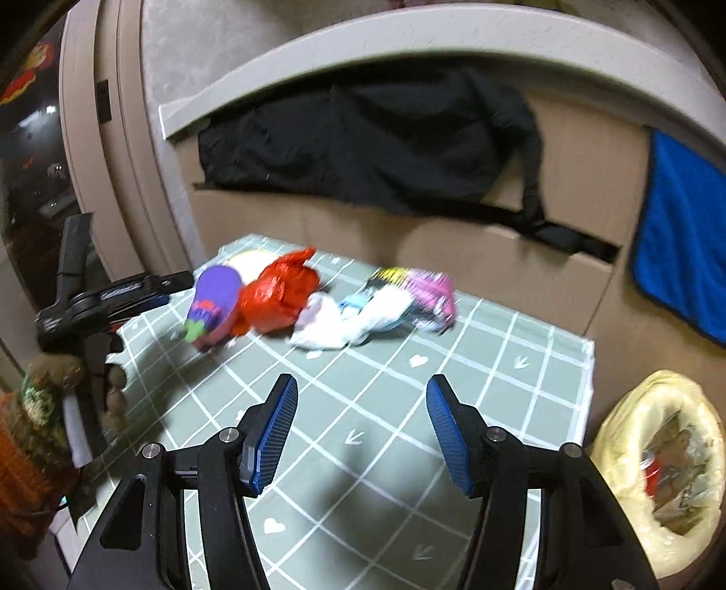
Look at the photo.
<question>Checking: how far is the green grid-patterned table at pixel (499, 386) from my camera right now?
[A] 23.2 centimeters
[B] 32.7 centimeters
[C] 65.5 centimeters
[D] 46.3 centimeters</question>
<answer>[A]</answer>
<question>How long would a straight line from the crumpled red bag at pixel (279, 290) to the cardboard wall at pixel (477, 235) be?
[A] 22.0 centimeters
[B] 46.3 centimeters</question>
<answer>[A]</answer>
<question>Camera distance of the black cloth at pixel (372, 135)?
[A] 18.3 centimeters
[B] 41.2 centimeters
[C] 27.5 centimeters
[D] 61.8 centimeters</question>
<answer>[C]</answer>
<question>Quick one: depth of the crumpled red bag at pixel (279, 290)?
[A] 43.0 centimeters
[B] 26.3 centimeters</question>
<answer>[B]</answer>
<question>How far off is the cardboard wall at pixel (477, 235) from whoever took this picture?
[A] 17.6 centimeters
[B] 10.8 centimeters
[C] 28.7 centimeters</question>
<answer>[C]</answer>
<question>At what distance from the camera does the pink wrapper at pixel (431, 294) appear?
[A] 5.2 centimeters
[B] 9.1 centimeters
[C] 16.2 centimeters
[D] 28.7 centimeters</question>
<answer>[D]</answer>
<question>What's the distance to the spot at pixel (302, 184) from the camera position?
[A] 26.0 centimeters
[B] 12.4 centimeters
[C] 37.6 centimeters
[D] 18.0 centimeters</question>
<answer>[C]</answer>
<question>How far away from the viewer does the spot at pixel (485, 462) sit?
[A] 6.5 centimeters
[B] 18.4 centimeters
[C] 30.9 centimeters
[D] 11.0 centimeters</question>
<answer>[A]</answer>
